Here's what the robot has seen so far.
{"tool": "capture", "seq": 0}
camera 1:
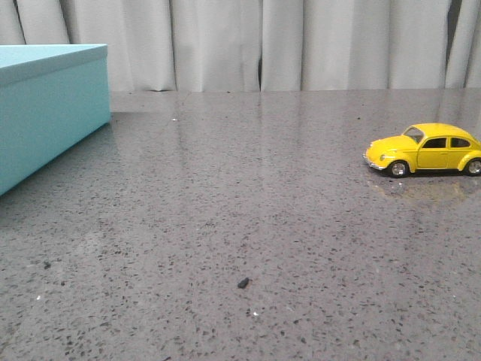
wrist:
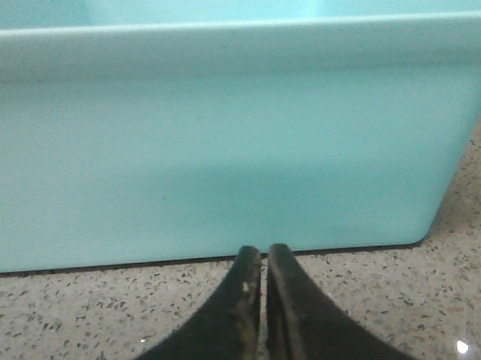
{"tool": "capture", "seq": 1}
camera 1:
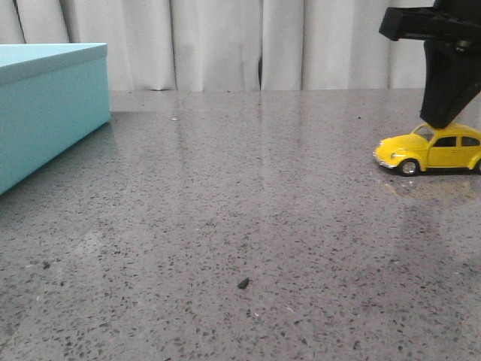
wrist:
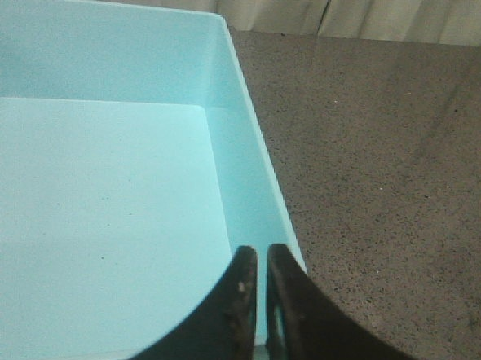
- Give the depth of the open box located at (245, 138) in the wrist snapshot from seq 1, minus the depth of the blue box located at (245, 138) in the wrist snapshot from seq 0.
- 14.2 centimetres
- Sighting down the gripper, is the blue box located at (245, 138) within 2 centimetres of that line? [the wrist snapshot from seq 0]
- nope
